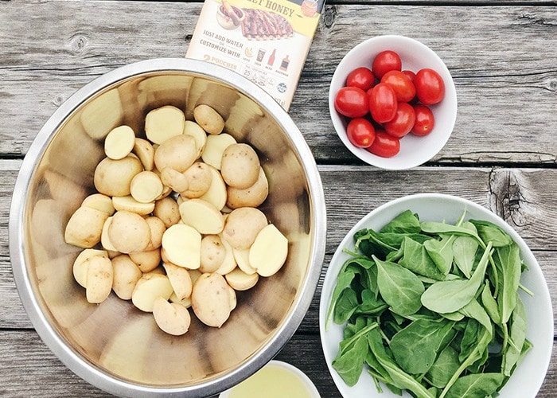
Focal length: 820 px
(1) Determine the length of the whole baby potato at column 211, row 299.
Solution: Roughly 4.6 cm.
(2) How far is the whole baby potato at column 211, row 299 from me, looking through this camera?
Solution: Roughly 70.1 cm.
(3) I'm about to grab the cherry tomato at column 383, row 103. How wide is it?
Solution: Roughly 2.5 cm.
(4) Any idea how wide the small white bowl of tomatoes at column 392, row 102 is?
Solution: Roughly 11.8 cm.
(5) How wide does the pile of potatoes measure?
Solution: Roughly 19.6 cm.
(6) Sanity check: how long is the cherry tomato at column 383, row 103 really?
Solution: Roughly 3.5 cm.
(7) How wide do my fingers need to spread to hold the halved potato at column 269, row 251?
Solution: Roughly 3.3 cm.
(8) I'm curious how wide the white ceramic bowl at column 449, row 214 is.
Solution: Roughly 20.4 cm.
